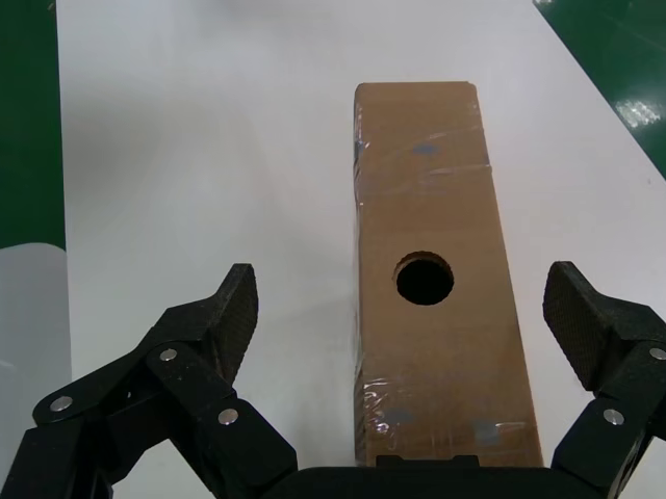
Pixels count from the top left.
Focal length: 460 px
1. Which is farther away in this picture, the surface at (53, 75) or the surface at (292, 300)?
Of the surface at (53, 75) and the surface at (292, 300), the one with the larger depth is the surface at (53, 75).
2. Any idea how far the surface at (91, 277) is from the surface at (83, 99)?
The distance of the surface at (91, 277) from the surface at (83, 99) is about 20.5 centimeters.
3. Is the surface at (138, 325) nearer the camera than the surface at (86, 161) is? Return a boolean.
true
